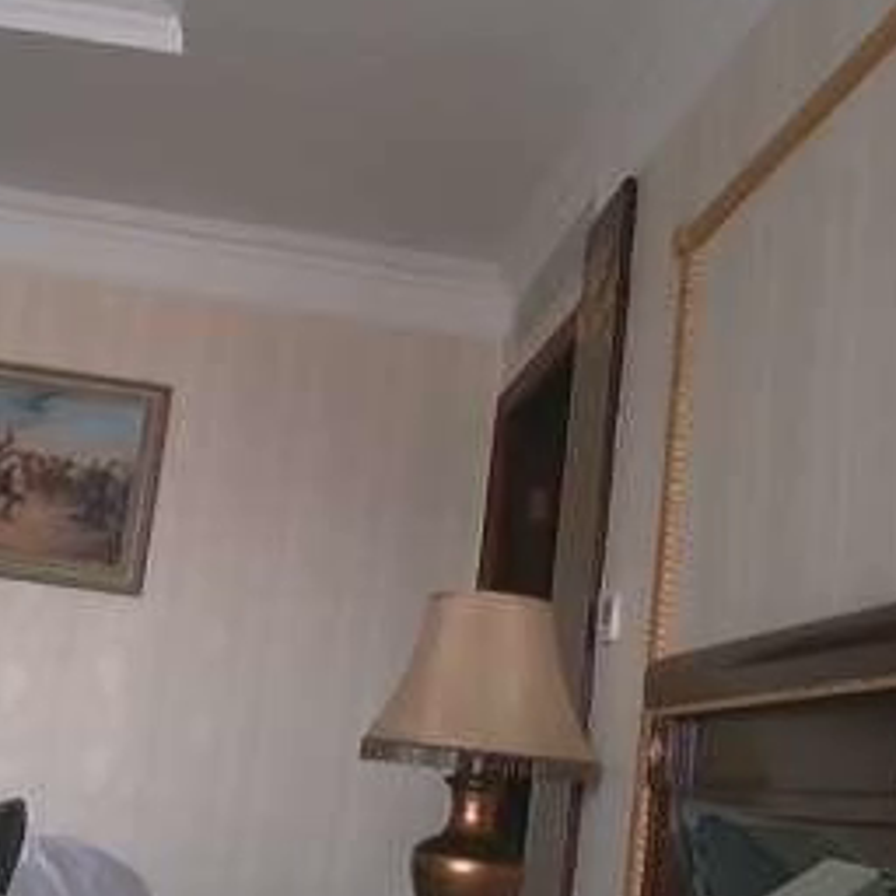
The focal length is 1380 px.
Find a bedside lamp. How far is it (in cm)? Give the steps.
Position in the image: (484, 705)
Edges: (414, 886), (549, 609)
Size in the image = √((549 - 414)² + (886 - 609)²) = 308 px
Real size ≈ 53.7 cm
Distance = focal length × real size / size in the image = 1380 × 53.7 / 308 = 240.6 cm
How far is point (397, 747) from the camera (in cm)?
239.0
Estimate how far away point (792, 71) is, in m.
1.998
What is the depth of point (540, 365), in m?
3.370
